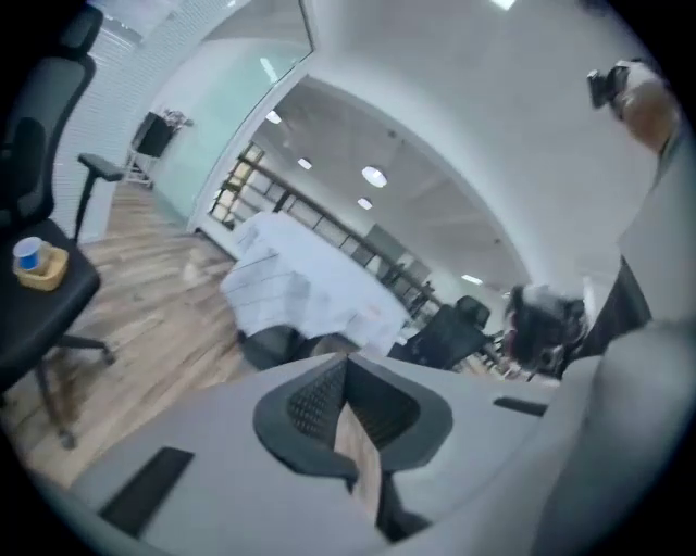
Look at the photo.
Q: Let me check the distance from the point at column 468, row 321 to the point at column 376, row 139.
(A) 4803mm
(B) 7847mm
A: A
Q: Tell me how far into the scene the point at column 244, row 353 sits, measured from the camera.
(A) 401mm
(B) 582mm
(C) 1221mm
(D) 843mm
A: D
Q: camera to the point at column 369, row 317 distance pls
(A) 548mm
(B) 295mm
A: A
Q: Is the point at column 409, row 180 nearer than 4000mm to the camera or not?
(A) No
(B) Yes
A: A
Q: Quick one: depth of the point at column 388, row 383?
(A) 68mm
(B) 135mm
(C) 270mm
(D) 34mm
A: A
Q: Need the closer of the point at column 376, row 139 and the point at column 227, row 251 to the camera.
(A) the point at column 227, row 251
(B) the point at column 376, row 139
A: A
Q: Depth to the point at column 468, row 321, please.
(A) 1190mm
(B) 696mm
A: A
